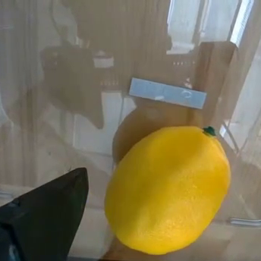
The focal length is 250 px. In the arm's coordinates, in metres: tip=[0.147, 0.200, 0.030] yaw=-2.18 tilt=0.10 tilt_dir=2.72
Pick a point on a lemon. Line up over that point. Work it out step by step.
Lemon: pixel (167, 188)
Going straight down, the gripper lands at: (177, 179)
Gap right in the image ≈ -0.005 m
Gap up in the image ≈ 0.005 m (measured parallel to the ground, though from here the point appears below the landing spot)
Image right, in the arm's axes = (cos(yaw), sin(yaw)) = (cos(-2.18), sin(-2.18)) = (-0.572, -0.820)
Image up, in the arm's axes = (-sin(yaw), cos(yaw)) = (0.820, -0.572)
Move = gap right × image right + gap up × image up = -0.005 × (-0.572, -0.820) + 0.005 × (0.820, -0.572) = (0.007, 0.001) m
New position = tip + move = (0.147, 0.200) + (0.007, 0.001) = (0.154, 0.201) m
Distance to move = √(0.007² + 0.001²) = 0.007 m
Already lined up (within 0.02 m)? 0.007 < 0.02, so yes
